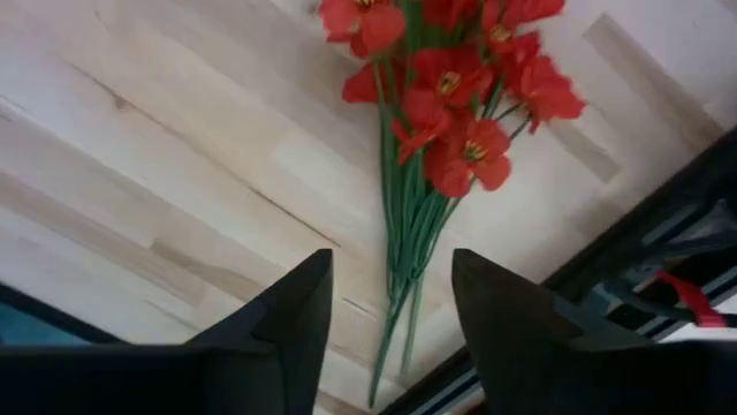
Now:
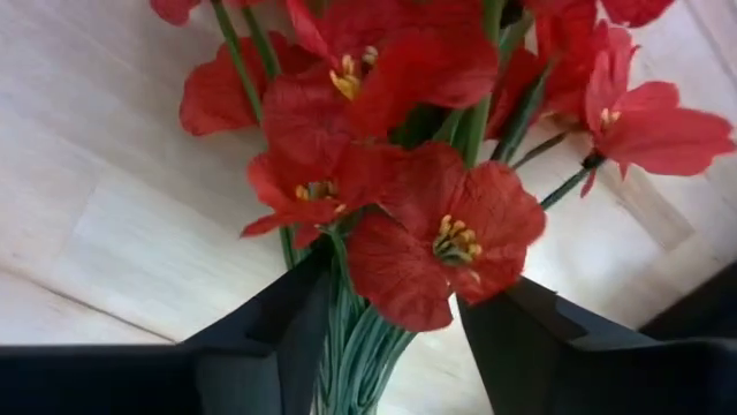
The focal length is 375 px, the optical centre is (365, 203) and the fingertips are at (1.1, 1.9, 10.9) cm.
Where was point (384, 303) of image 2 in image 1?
[440, 181]
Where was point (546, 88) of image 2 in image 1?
[505, 82]
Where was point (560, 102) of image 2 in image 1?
[512, 87]
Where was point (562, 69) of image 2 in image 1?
[511, 74]
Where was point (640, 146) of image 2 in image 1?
[547, 107]
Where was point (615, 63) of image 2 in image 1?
[534, 71]
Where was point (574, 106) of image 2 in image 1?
[517, 89]
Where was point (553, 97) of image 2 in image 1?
[509, 86]
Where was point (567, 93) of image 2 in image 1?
[514, 84]
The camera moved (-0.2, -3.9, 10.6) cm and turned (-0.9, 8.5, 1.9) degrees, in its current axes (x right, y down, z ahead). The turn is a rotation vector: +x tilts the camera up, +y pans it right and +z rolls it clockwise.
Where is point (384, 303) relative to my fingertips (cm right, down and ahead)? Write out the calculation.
Match in image 1: (440, 181)
Lens distortion: small
Without the rotation = (440, 181) rotated by (0.9, -8.5, -1.9) degrees = (383, 174)
Parallax in y = 174 − 303 = -129 px
Pixels from centre = 174 − 203 = -29 px
Depth = (focal length × move down − pixels from centre × move ahead) / parallax = (375 × (-3.9) − (-29) × 10.6) / (-129) = (-1462.5 − (-307.4)) / (-129) = -1155.1 / (-129) = 9.0 cm
Right of the camera = (x − centre x) × depth / focal length = (384 − 365) × 9.0 / 375 = 0.5 cm
Down from the camera = (y − centre y) × depth / focal length = (303 − 203) × 9.0 / 375 = 2.4 cm
From the fingertips = (right, down, depth) − fingertips = (0.5, 2.4, 9.0) − (1.1, 1.9, 10.9) = (-0.6, 0.5, -1.9) cm
Would closing now pinch that exact spot? yes
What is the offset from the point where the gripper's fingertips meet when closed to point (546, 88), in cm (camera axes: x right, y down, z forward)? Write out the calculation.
Match in image 1: (505, 82)
Lens distortion: small
Without the rotation = (505, 82) rotated by (0.9, -8.5, -1.9) degrees = (441, 77)
Parallax in x = 441 − 546 = -105 px
Pixels from centre = 441 − 365 = 76 px
Depth = (focal length × move right − pixels from centre × move ahead) / parallax = (375 × (-0.2) − 76 × 10.6) / (-105) = (-75 − 805.6) / (-105) = -880.6 / (-105) = 8.4 cm
Right of the camera = (x − centre x) × depth / focal length = (546 − 365) × 8.4 / 375 = 4.1 cm
Down from the camera = (y − centre y) × depth / focal length = (88 − 203) × 8.4 / 375 = -2.6 cm
From the fingertips = (right, down, depth) − fingertips = (4.1, -2.6, 8.4) − (1.1, 1.9, 10.9) = (3.0, -4.5, -2.5) cm
Would closing now pinch that exact spot? no
